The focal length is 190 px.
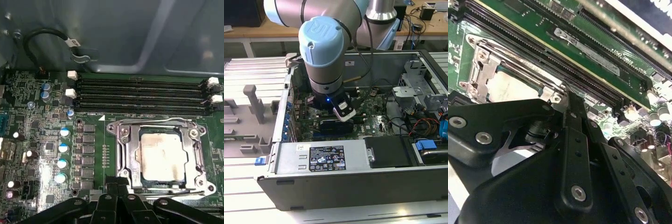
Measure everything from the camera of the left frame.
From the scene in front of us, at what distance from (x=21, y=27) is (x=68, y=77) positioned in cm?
6.0

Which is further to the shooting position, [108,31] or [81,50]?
[81,50]

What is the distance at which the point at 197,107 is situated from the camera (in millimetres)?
202

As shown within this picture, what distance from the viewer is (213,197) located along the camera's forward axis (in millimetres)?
174

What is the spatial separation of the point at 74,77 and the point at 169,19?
0.10m

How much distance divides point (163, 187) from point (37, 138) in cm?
12.7

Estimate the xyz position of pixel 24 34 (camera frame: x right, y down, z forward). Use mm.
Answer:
(-74, -65, 154)

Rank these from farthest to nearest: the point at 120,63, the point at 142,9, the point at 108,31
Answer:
the point at 120,63, the point at 108,31, the point at 142,9

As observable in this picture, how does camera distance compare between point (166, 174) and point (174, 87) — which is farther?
point (174, 87)

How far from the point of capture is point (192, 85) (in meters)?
0.21

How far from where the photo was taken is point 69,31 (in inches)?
6.15

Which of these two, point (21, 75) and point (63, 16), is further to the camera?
point (21, 75)

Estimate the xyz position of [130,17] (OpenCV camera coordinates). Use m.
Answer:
(0.014, -0.072, 0.141)

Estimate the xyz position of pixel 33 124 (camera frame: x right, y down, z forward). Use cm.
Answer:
(-7.8, 1.2, 18.1)

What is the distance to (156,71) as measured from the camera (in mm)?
208

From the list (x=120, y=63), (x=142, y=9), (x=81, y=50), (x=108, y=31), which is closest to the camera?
(x=142, y=9)

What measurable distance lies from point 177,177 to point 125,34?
13.5cm

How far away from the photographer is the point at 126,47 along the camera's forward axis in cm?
17.4

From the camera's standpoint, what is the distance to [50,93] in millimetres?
193

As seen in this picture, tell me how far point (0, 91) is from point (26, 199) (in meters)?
0.10

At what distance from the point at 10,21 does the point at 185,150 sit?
0.614 feet

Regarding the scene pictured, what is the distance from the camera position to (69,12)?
0.452 feet

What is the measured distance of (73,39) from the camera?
0.16 metres
